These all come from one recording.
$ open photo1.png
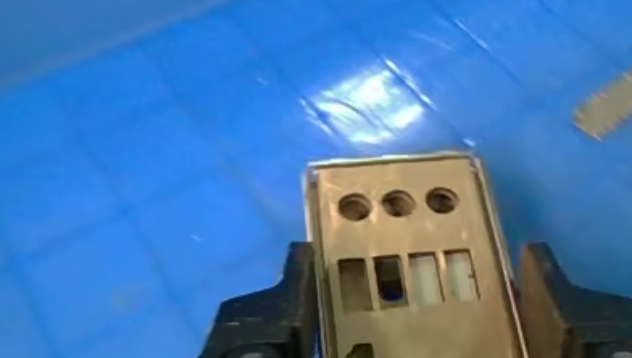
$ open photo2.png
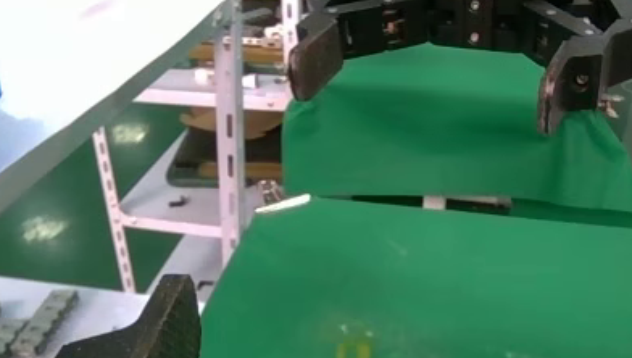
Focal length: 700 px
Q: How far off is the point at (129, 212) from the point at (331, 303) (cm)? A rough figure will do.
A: Looks like 114 centimeters.
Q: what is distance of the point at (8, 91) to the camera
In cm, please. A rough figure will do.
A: 49 centimeters or so.
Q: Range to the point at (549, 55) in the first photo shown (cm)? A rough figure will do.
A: It's about 24 centimeters away.
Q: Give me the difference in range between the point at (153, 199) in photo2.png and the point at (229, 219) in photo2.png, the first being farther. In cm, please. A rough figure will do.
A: 95 centimeters more distance.
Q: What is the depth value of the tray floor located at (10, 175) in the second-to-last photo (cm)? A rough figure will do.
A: The camera is 23 centimeters from the tray floor located at (10, 175) in the second-to-last photo.
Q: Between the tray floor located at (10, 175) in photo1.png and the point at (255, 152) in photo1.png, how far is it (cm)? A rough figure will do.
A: 8 centimeters
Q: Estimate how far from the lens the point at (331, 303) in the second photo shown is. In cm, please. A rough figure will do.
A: About 74 centimeters from the camera.
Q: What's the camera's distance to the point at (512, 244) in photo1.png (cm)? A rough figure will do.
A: Somewhere near 20 centimeters.
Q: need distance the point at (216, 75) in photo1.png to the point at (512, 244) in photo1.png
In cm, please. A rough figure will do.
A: Roughly 12 centimeters in a straight line.
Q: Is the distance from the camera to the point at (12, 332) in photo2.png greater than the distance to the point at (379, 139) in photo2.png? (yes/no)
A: No
